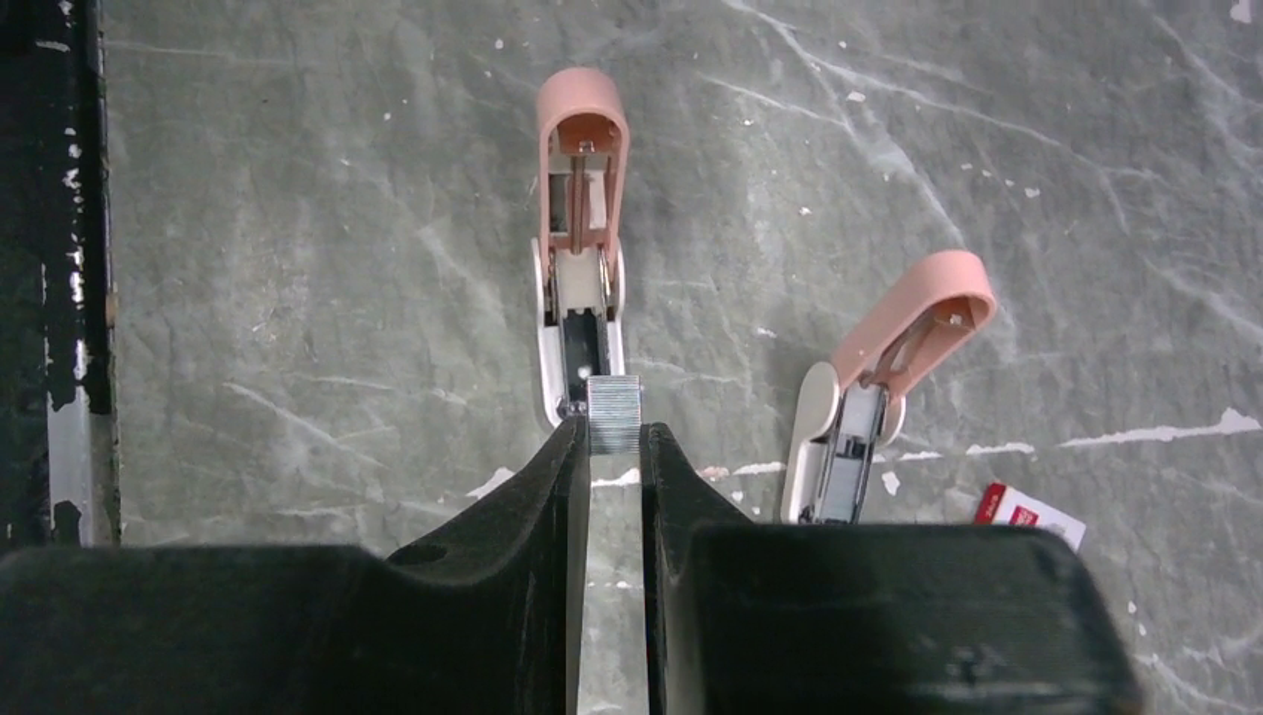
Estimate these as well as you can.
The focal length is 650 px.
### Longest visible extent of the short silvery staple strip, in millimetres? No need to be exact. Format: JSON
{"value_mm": 18}

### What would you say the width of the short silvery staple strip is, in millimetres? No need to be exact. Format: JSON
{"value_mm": 12}

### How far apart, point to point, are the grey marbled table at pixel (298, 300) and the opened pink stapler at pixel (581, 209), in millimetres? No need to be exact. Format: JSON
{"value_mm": 96}

